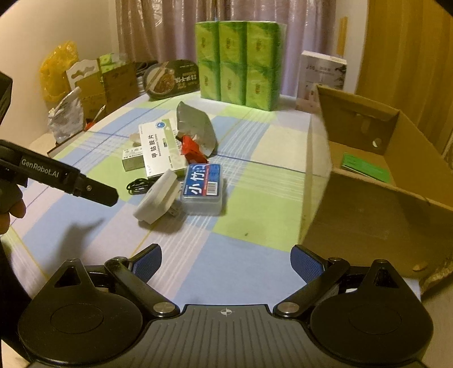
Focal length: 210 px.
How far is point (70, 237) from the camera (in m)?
0.252
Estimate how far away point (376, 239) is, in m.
0.178
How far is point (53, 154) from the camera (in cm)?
75.3
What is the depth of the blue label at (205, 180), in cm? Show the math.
True size ≈ 4.9 cm
Opposite edges: (185, 180), (220, 180)
Size in pixels = 220 - 185 = 35 px
Depth = focal length × true size / size in pixels = 210 × 4.9 / 35 = 29.4 cm
